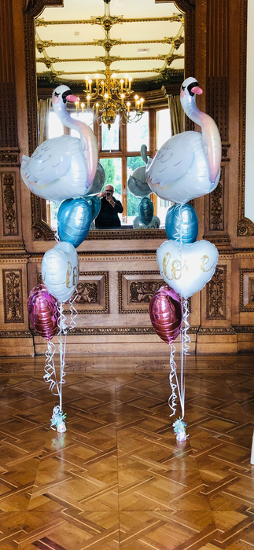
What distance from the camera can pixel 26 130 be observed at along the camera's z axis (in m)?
4.87

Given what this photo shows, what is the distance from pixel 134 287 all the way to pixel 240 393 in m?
1.46

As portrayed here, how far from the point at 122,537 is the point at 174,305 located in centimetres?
133

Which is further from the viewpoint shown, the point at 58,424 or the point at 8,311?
the point at 8,311

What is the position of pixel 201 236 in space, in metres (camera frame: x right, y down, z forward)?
(0.65, -0.34, 5.00)

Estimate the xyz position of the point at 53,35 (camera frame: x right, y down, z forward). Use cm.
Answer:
(-61, -198, 473)

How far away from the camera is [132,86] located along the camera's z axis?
474 cm

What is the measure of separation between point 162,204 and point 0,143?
1.50 metres

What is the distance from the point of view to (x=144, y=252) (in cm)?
499

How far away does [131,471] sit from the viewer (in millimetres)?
2902

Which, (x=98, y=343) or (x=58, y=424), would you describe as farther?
(x=98, y=343)

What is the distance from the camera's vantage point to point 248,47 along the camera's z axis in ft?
15.8

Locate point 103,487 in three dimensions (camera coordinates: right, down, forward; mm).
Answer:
(-113, 1018, 2740)

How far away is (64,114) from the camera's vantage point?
10.7ft

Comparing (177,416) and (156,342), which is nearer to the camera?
(177,416)

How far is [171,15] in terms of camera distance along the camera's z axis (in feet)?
15.6

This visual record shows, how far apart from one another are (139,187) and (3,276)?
1.41 meters

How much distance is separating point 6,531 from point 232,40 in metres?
4.14

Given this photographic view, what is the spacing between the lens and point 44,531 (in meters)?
2.38

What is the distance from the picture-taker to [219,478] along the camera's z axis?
2.82 m

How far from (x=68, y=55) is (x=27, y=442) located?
3.09 metres
